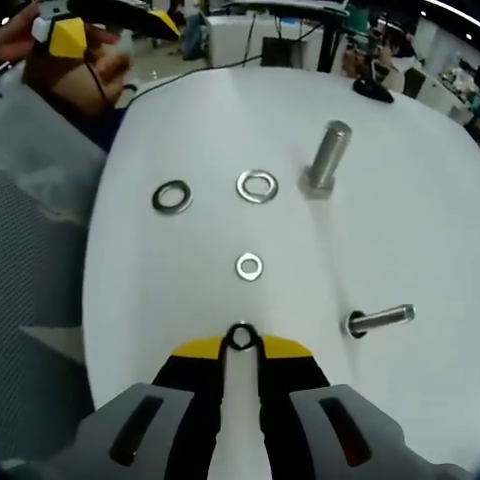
how wide the small silver washer at (244, 275) is?
=> Just about 1.8 centimeters.
Please tell me the depth of the small silver washer at (244, 275) as seen from the camera.
=> 14.3 centimeters.
